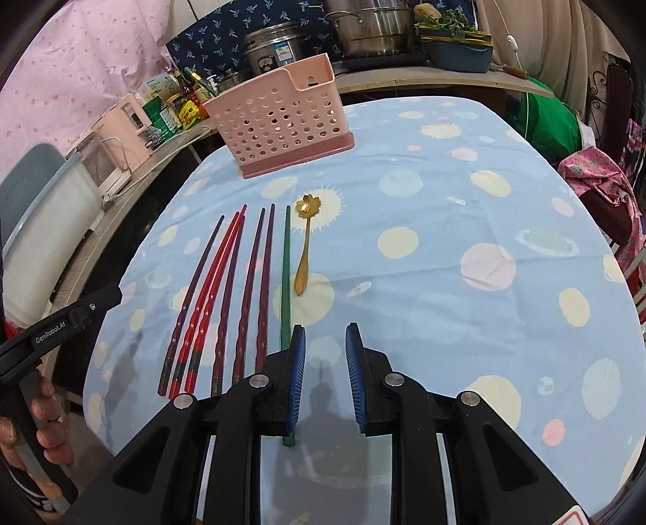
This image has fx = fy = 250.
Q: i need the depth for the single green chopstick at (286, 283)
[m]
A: 0.217 meters
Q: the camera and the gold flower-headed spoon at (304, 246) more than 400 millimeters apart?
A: no
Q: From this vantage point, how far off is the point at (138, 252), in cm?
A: 36.3 centimeters
